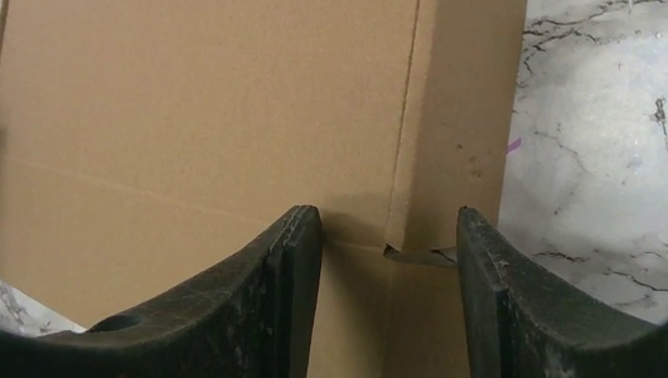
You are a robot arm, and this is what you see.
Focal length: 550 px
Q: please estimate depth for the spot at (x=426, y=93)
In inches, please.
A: 5.5 in
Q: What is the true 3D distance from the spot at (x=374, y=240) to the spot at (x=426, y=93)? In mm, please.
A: 41 mm
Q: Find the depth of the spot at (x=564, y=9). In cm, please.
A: 17.2 cm
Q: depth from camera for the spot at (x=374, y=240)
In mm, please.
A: 145 mm
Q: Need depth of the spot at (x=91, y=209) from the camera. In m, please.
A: 0.232 m
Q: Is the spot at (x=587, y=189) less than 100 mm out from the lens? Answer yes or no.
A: no
